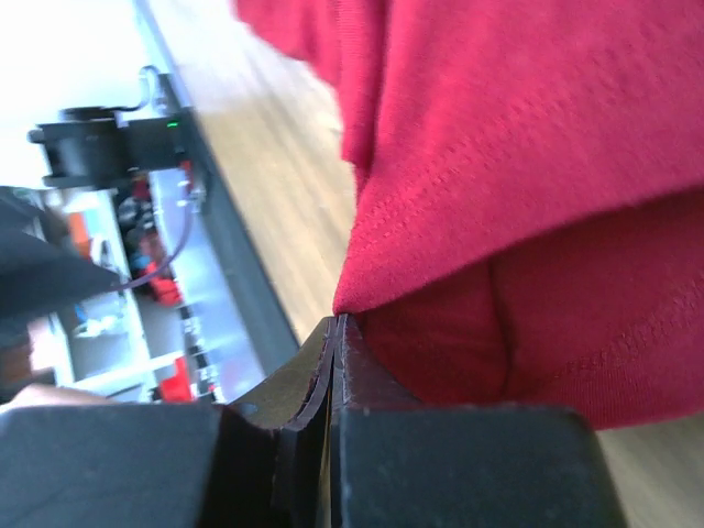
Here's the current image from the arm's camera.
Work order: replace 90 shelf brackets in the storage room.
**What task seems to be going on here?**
Picking up or folding fabric

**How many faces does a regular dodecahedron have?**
A regular dodecahedron has twelve faces.

**Between point x=360, y=402 and point x=549, y=398, which is further from where the shot was taken?**
That would be point x=549, y=398.

**Using depth, how far is the dark red t-shirt seen at x=528, y=165 from point x=105, y=276 (millimeters)?**
roughly 196 mm

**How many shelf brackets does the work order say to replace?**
The work order says to replace 90 shelf brackets.

**So is the dark red t-shirt seen at x=528, y=165 further from the camera than 300 mm, would you say?**
no

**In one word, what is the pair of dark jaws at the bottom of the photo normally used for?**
Gripping

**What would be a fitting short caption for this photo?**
Gripper at a red cloth's edge

